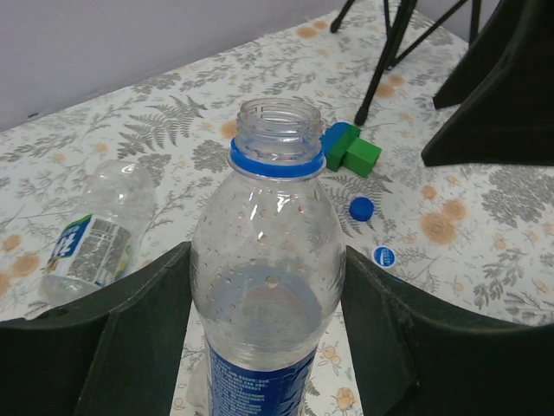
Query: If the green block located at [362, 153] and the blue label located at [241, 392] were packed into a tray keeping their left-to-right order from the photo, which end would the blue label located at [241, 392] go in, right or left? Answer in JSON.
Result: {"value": "left"}
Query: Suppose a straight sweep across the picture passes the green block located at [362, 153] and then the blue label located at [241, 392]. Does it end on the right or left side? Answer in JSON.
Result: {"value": "left"}
